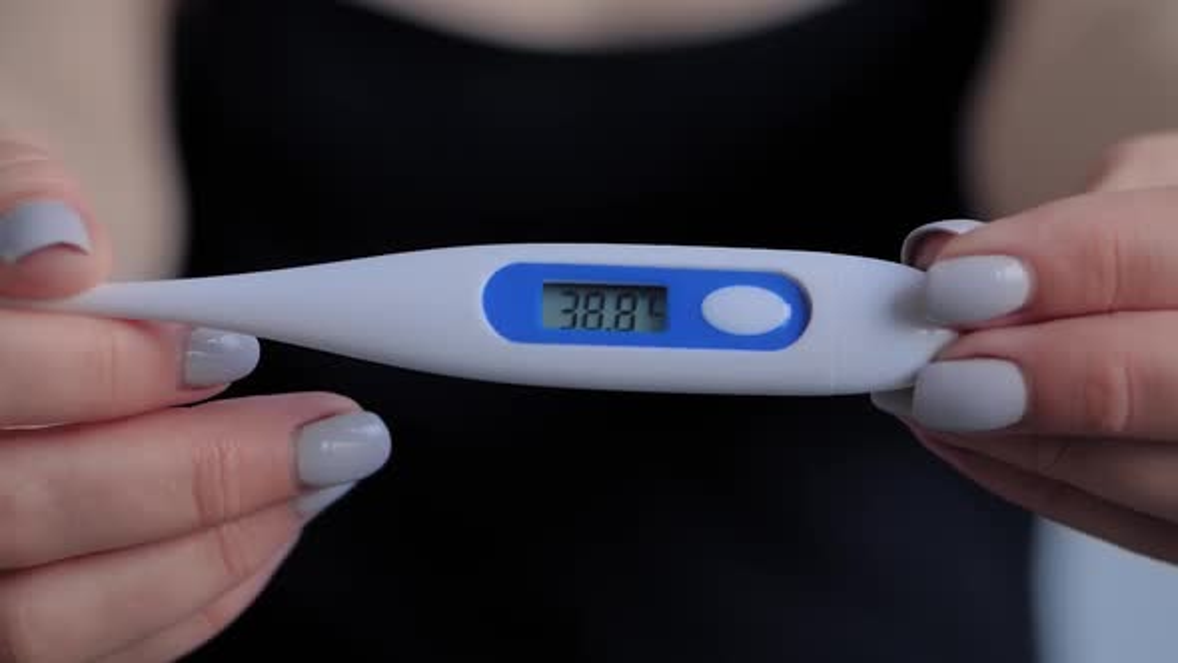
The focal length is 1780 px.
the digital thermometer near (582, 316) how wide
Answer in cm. 1.8 centimetres.
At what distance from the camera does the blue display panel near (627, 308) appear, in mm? 221 millimetres.
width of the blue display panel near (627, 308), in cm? 0.9 centimetres.
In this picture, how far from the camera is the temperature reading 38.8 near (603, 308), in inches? 8.7 inches.
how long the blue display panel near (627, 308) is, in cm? 4.0 centimetres.
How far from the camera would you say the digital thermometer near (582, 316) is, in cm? 22.1 centimetres.
